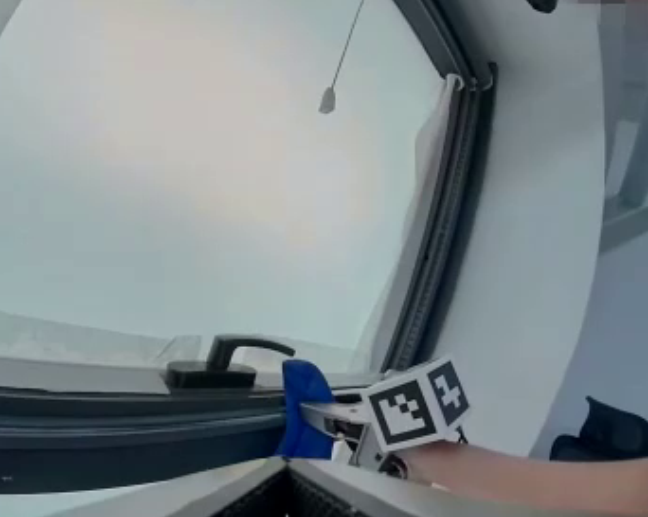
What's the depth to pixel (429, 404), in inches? Maybe 8.7 inches.
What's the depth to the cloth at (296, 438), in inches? Maybe 12.7 inches.
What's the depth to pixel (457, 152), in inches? Maybe 24.0 inches.
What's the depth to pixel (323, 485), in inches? Maybe 2.9 inches.
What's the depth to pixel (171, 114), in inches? Maybe 10.0 inches.
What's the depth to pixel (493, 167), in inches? Maybe 24.0 inches.
